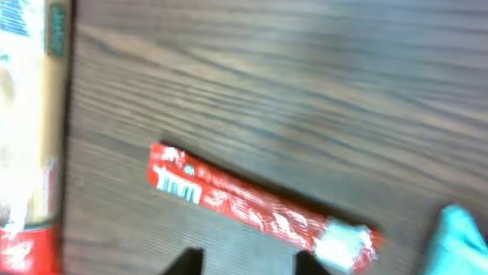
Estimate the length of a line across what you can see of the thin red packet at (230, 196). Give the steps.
Real span ≈ 16.5 cm
Edges: (149, 162), (376, 257)
Span in pixels = sqrt((376 - 149)^2 + (257 - 162)^2) = 246 px
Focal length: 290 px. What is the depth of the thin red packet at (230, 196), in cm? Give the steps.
Depth = focal length * real span / span in pixels = 290 * 16.5 / 246 = 19.5 cm
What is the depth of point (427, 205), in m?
0.168
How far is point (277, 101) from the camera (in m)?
0.172
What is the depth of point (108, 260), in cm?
24.5
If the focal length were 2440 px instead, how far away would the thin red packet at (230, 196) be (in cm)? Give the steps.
Depth = focal length * real span / span in pixels = 2440 * 16.5 / 246 = 163.7 cm
